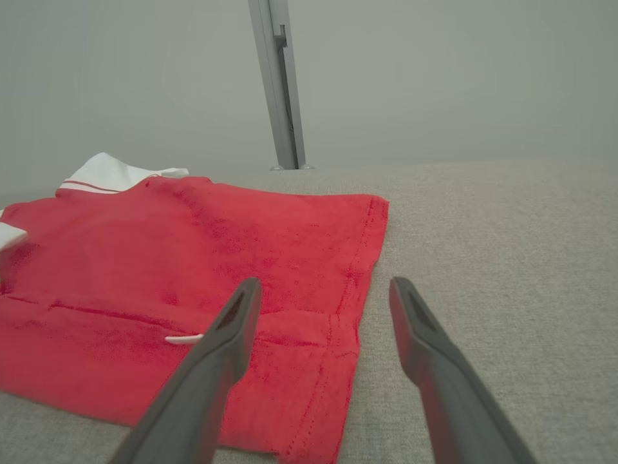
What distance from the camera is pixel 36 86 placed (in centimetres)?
71.0

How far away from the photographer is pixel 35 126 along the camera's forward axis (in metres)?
0.763

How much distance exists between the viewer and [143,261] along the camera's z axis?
0.799 feet

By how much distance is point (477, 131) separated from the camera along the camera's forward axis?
2.151 ft

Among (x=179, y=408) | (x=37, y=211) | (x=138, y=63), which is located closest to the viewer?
(x=179, y=408)

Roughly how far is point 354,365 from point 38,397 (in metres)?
0.174

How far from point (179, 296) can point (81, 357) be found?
6.3cm

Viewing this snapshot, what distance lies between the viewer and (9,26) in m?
0.647

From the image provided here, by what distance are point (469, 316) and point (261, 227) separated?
0.523 feet

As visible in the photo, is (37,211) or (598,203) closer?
(598,203)

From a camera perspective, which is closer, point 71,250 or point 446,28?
point 71,250

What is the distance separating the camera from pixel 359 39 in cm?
59.6

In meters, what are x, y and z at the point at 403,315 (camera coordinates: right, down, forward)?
(0.027, 0.023, 0.087)

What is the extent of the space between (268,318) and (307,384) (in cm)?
4.8

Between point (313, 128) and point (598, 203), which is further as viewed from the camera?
point (313, 128)

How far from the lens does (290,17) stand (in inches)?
23.30

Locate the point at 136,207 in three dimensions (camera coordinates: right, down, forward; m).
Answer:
(-0.171, -0.024, 0.320)

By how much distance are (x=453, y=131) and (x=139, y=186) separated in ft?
1.950

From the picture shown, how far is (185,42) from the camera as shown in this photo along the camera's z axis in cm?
63.6

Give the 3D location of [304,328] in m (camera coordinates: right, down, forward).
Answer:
(-0.003, 0.054, 0.172)

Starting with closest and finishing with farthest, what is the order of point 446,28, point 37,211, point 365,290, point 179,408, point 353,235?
point 179,408 → point 365,290 → point 353,235 → point 37,211 → point 446,28

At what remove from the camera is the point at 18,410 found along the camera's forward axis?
0.164 meters

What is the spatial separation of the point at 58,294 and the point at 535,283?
326 mm
